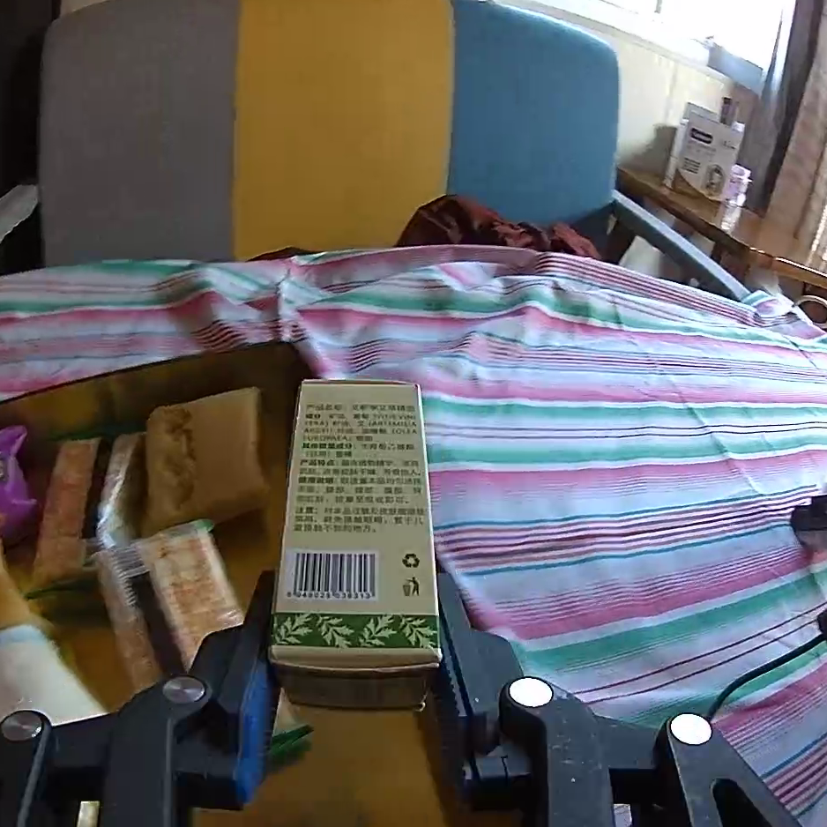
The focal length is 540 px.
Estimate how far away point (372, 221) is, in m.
0.926
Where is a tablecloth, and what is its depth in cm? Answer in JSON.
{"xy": [620, 445], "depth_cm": 34.7}
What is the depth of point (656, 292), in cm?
54.0
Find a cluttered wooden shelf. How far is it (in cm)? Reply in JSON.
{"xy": [754, 225], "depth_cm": 102.0}
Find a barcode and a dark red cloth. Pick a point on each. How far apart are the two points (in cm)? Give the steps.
Barcode: pixel (336, 576), depth: about 9.6 cm
Dark red cloth: pixel (489, 227), depth: about 68.2 cm
Offset across the image: about 37.1 cm
Depth offset = 68.2 - 9.6 = 58.6 cm
Distance = sqrt(offset across the image^2 + depth offset^2) = sqrt(37.1^2 + 58.6^2) = 69.4 cm
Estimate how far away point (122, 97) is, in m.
0.747
